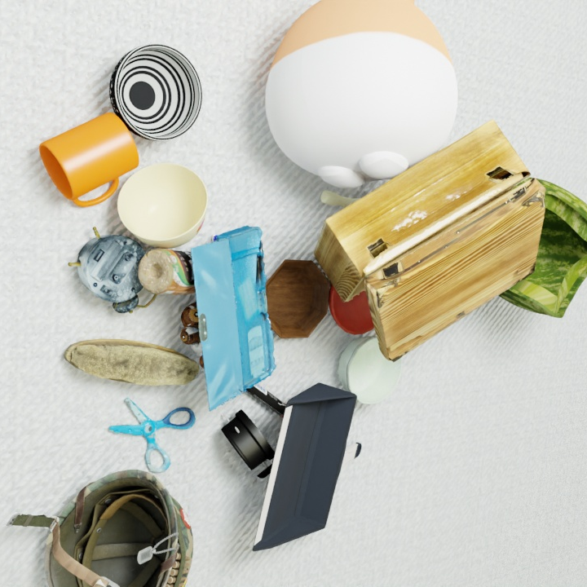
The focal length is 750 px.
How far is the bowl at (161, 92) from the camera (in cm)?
97.6
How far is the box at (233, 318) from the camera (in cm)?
105.3
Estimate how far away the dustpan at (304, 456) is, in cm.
120.0
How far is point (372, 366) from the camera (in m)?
1.230
